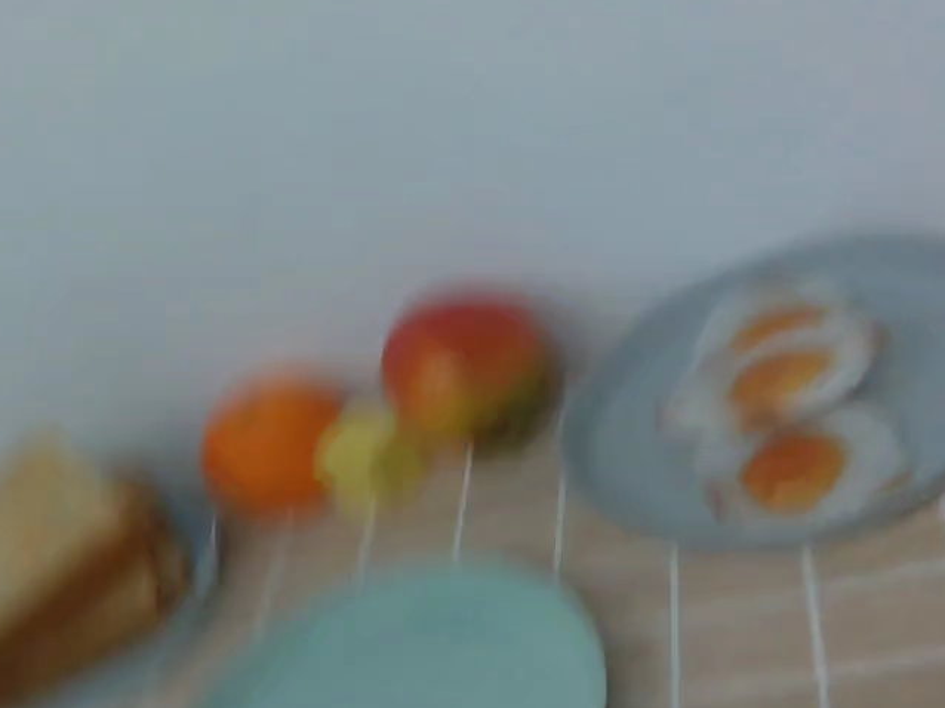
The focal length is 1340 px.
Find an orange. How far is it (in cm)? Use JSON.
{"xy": [271, 418], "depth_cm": 64.0}
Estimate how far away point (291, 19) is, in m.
0.561
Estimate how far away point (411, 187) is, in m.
0.607
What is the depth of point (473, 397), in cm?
58.8
